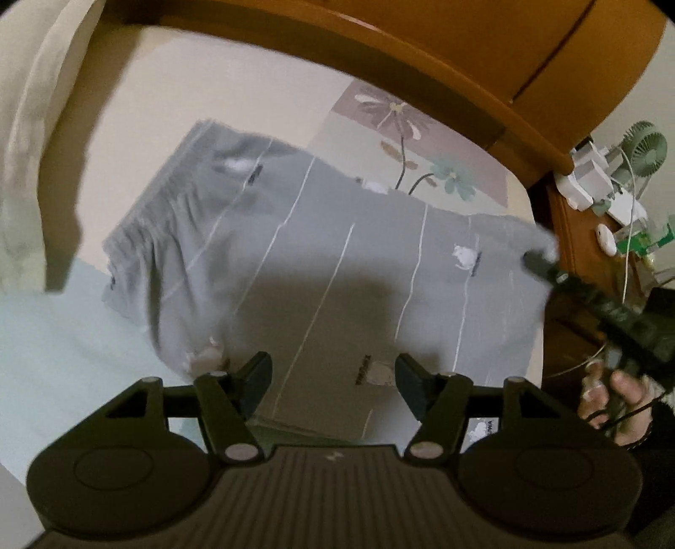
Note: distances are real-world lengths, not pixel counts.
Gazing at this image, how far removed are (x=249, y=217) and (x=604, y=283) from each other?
1.509 feet

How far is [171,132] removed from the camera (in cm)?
21.2

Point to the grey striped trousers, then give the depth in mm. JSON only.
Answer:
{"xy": [337, 262], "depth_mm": 194}

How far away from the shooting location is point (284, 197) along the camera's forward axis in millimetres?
195

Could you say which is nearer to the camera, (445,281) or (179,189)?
(179,189)

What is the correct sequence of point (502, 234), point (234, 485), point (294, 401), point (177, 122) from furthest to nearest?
point (502, 234), point (177, 122), point (294, 401), point (234, 485)

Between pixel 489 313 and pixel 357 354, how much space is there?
118 millimetres

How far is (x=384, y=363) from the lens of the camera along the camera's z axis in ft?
0.602

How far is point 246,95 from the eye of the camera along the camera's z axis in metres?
0.250

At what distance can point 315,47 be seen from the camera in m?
0.312

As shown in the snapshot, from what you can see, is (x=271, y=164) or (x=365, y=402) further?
(x=271, y=164)

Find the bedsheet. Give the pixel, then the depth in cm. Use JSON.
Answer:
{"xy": [126, 358], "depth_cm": 15.3}

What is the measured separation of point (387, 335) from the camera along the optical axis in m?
0.189

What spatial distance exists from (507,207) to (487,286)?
14.2cm

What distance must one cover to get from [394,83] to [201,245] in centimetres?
32.1

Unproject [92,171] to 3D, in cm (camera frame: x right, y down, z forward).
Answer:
(-18.8, -8.8, 18.0)

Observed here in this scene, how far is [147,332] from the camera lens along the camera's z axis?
153 millimetres

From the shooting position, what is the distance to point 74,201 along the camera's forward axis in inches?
6.61

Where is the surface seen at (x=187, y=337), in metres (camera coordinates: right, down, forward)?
(-0.080, 0.029, 0.158)
